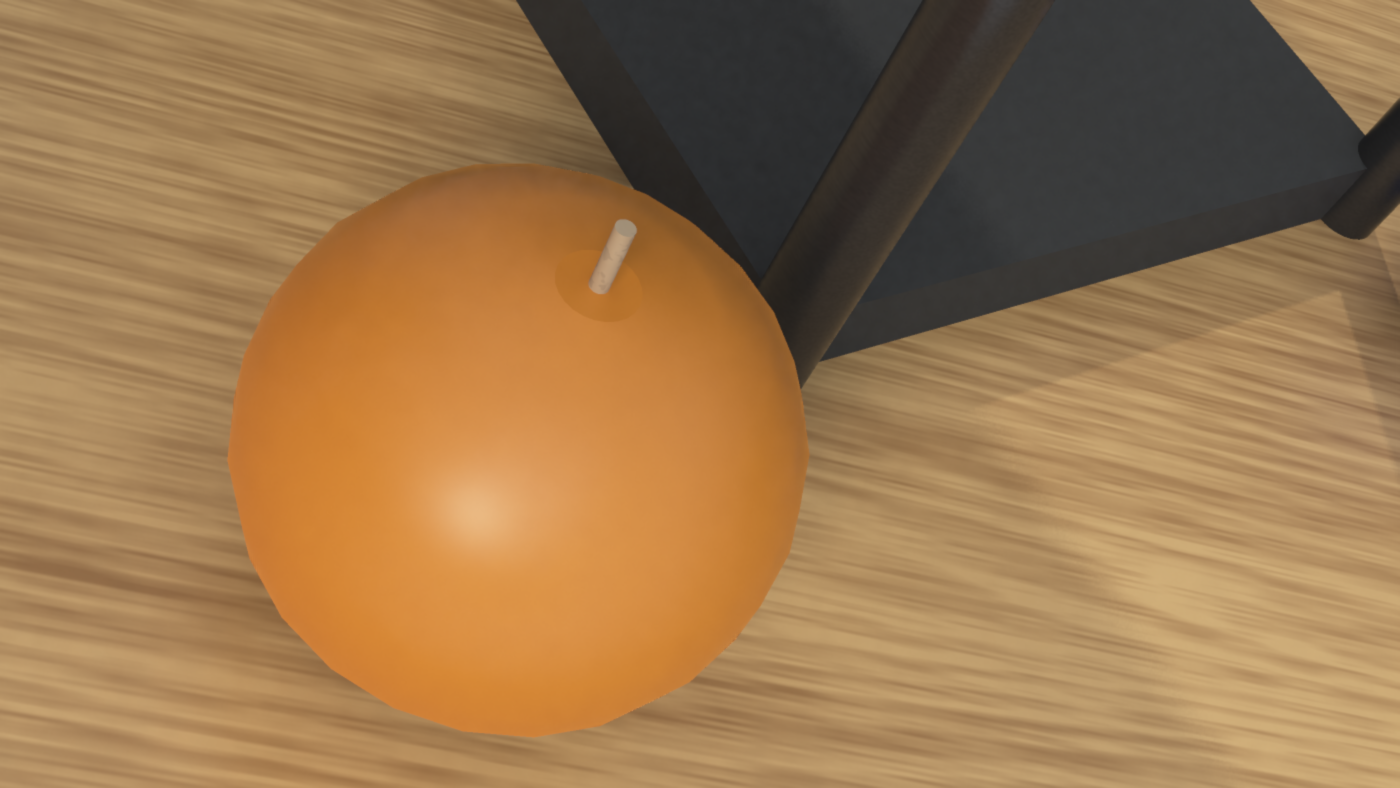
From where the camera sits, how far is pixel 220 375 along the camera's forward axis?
0.258 m

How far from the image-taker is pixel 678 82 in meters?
0.304

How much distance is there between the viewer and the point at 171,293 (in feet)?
0.864

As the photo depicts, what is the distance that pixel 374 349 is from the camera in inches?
7.71

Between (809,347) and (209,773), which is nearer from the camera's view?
(209,773)

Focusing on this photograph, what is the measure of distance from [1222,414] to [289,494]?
0.190 metres

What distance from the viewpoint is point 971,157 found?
1.048ft

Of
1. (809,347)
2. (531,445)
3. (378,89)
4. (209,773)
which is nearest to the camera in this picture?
(531,445)

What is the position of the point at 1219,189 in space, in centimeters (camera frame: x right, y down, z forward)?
(9.9, -3.9, 33.9)

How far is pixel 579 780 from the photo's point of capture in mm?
240

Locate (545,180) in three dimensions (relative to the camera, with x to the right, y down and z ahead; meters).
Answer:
(-0.019, -0.026, 0.215)

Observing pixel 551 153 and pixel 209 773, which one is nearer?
pixel 209 773

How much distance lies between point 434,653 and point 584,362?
37 mm

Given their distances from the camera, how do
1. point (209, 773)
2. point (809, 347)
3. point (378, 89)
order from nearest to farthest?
point (209, 773)
point (809, 347)
point (378, 89)

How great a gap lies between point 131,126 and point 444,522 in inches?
4.75

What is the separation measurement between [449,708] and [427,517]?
1.11 inches

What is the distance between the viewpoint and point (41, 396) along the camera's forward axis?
0.807 feet

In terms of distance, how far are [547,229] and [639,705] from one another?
0.059m

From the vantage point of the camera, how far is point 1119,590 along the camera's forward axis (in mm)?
293

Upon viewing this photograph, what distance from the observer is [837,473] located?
0.940 feet

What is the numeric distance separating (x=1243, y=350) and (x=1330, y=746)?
83 mm

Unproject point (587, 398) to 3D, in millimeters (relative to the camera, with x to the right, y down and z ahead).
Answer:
(-12, 0, 194)

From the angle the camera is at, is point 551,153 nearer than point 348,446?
No
